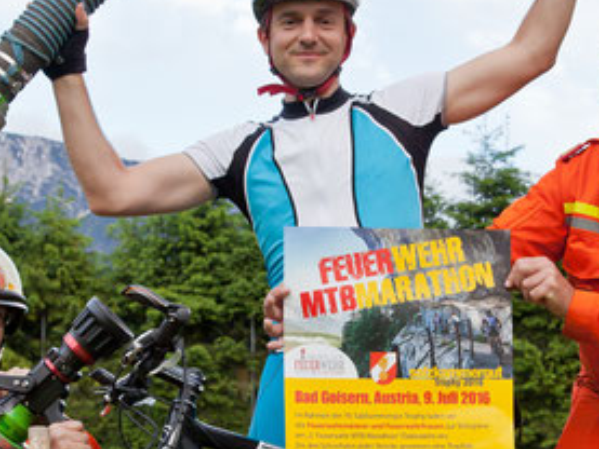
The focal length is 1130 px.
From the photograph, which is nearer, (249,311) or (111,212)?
(111,212)

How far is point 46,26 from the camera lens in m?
3.50

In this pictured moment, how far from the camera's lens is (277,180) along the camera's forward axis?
368cm

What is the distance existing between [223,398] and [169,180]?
1956 centimetres

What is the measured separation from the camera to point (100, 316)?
10.6ft

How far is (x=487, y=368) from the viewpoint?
3265mm

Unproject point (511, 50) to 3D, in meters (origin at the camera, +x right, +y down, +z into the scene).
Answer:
(0.70, -0.57, 3.77)

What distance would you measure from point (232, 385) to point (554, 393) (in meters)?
6.51

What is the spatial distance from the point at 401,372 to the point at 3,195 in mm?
25364

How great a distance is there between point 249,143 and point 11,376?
1079mm

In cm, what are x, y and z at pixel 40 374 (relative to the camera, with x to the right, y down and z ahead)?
(-75, 44, 328)

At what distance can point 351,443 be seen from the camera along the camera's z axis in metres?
3.19

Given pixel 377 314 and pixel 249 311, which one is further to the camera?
pixel 249 311

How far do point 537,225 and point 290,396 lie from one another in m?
1.03

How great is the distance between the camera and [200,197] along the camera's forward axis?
3838mm

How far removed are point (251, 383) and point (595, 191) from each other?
2067 cm

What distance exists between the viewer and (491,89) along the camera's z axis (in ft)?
12.3

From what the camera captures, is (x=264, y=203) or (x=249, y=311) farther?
(x=249, y=311)

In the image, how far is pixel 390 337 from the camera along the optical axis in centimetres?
324

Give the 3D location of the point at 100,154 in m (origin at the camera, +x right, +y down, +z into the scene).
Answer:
(-0.64, -0.22, 3.72)

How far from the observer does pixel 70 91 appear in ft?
12.0
